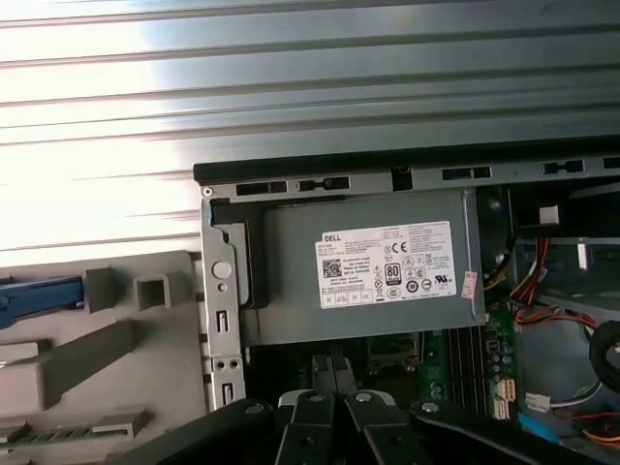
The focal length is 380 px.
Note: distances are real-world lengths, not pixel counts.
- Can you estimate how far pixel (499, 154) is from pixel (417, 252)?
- 70 mm
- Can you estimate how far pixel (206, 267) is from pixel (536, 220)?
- 191 mm
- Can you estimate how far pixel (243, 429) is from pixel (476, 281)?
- 165 mm
